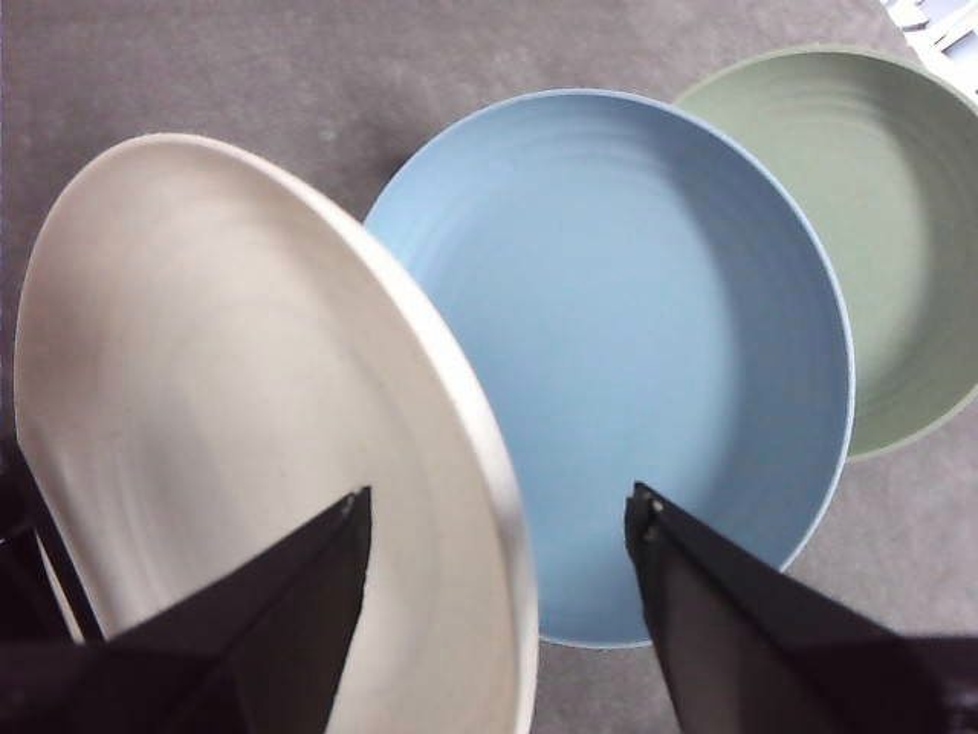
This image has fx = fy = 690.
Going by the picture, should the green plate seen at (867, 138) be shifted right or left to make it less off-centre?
left
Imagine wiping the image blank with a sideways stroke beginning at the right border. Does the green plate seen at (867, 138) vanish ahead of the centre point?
yes
